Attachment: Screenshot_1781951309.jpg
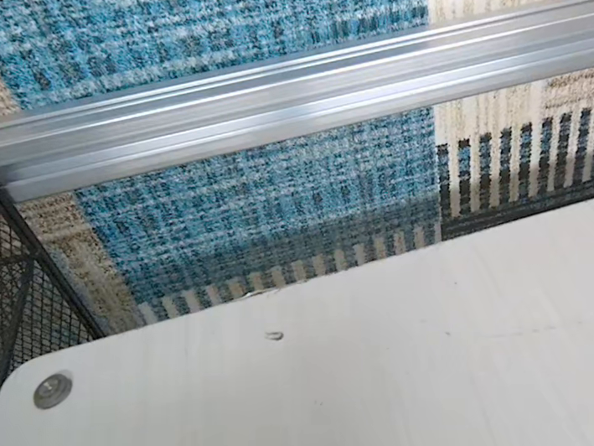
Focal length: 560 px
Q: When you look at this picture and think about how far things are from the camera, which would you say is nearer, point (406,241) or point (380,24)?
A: point (380,24)
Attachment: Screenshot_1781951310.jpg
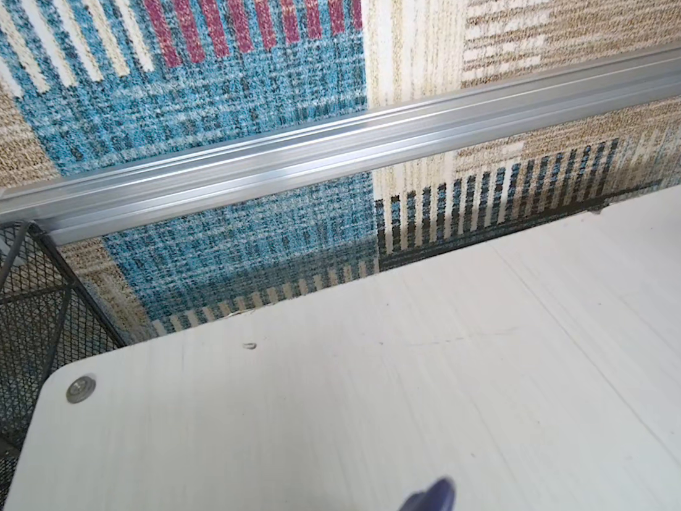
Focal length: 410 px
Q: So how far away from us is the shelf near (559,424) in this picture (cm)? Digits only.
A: 15.3
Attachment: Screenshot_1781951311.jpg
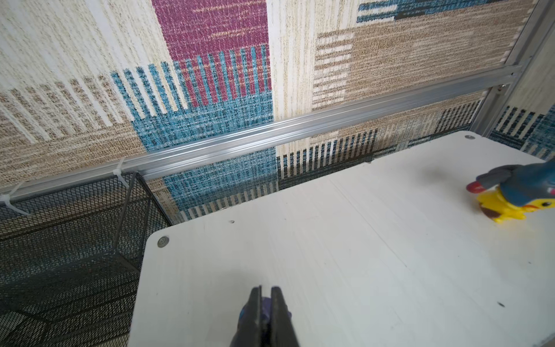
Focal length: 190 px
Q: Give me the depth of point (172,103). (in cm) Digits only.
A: 27.9
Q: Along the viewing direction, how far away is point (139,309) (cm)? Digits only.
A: 16.9
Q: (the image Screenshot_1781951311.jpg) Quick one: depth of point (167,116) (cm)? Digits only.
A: 28.6
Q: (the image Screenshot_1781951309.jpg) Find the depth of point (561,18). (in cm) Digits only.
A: 28.3
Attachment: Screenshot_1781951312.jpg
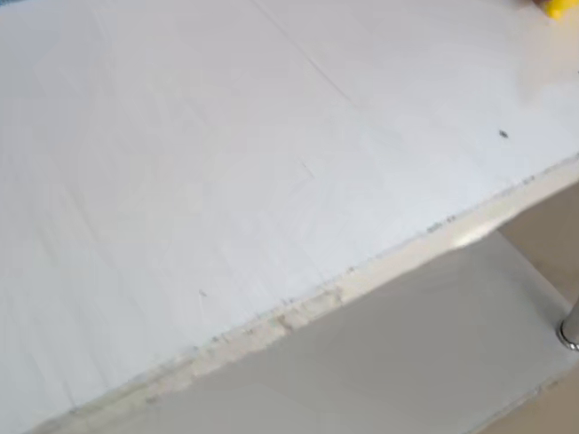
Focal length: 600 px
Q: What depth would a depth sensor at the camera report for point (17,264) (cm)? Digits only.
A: 18.7
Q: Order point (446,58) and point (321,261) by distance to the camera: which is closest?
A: point (321,261)
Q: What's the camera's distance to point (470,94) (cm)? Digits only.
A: 25.1
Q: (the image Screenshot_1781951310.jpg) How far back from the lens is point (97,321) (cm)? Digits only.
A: 31.2
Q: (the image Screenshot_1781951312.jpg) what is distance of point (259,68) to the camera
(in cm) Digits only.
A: 25.8
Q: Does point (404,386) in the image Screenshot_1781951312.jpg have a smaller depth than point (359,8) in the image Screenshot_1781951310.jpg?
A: no
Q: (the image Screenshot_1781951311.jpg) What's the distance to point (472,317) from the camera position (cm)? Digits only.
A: 14.2
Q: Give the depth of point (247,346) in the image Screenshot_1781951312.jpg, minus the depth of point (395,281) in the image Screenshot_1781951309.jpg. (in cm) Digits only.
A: -3.6
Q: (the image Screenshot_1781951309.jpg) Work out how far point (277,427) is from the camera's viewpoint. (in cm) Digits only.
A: 18.3
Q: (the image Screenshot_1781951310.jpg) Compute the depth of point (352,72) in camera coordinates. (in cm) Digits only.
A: 29.0
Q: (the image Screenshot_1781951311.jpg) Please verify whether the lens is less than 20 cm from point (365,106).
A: no
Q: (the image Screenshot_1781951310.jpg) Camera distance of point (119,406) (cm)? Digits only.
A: 18.6
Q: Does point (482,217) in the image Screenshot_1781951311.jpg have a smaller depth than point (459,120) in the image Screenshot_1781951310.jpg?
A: yes
